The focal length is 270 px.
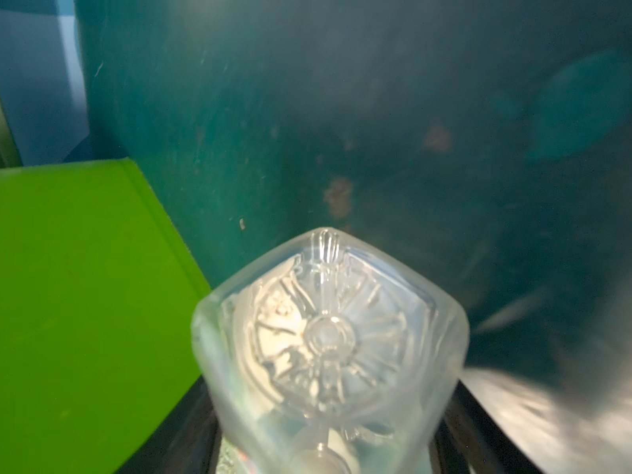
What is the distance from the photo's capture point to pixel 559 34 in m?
0.053

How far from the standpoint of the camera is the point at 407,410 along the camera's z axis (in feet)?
0.236

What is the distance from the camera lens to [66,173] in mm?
195

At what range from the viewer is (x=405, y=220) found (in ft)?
0.293

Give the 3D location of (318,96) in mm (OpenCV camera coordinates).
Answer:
(1, -49, 94)

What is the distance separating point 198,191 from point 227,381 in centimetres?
12.4

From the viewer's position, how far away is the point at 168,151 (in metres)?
0.183

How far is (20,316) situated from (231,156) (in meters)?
0.140

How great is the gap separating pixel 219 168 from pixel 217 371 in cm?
10.5

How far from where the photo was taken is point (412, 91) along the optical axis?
0.075m

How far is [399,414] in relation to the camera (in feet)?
0.244

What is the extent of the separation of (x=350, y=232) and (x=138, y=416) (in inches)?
6.05

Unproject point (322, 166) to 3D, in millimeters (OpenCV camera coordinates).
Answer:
(3, -27, 104)

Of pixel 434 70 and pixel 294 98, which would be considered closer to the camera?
pixel 434 70

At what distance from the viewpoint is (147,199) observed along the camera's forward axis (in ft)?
0.710

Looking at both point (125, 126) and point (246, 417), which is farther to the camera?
point (125, 126)
